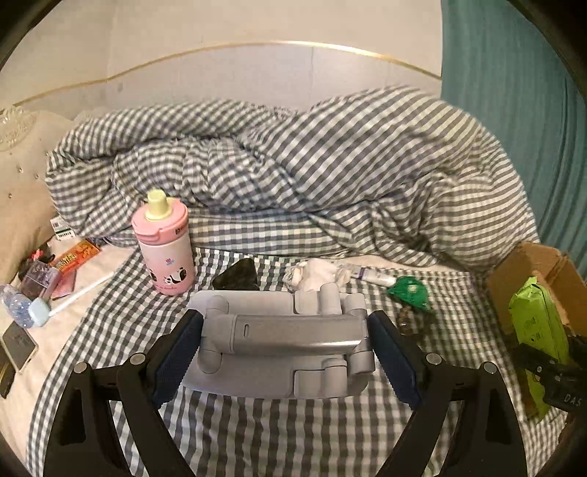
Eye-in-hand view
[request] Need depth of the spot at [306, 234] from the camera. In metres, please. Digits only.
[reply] 0.387
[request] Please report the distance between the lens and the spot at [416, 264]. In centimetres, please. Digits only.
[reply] 39.3
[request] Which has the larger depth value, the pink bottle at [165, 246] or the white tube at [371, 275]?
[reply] white tube
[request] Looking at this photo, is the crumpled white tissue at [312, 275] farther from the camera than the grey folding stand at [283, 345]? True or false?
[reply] True.
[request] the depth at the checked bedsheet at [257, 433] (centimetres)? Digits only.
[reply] 17.6
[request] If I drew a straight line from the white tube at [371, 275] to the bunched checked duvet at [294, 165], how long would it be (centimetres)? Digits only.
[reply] 21.6
